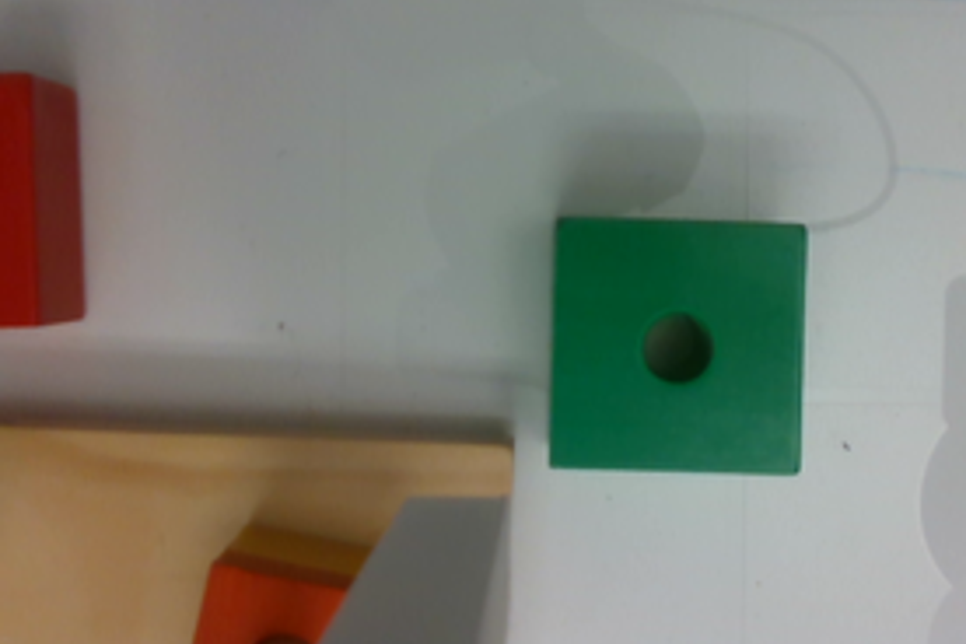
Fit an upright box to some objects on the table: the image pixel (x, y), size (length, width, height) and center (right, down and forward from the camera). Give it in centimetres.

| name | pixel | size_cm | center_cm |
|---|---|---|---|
| green block | [680, 344] | [5.8, 5.8, 3.2] | [4.7, 0.5, 26.6] |

